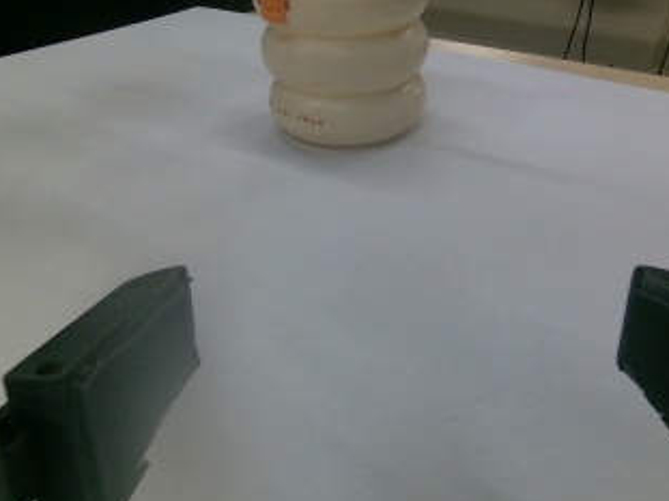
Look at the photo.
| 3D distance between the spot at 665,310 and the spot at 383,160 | 212 mm |
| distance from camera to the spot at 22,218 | 255 mm |
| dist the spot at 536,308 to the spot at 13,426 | 165 mm |
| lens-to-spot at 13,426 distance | 63 mm |
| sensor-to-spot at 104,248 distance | 228 mm |
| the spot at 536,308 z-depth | 176 mm |
